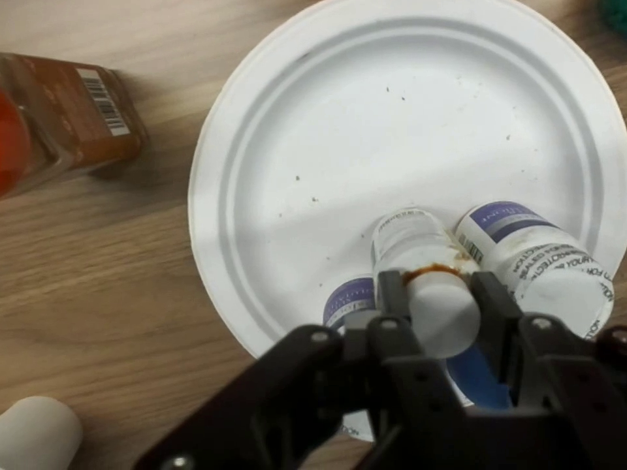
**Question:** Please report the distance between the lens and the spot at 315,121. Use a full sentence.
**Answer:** The distance between the lens and the spot at 315,121 is 239 mm.

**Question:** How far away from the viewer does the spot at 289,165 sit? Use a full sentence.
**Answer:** The camera sees the spot at 289,165 at a depth of 247 mm.

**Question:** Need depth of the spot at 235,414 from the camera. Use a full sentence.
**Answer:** The distance between the lens and the spot at 235,414 is 94 mm.

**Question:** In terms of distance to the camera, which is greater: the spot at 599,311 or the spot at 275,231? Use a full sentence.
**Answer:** For the spot at 599,311 versus the spot at 275,231, the deeper object is the spot at 275,231.

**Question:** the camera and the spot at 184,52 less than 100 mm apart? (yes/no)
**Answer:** No

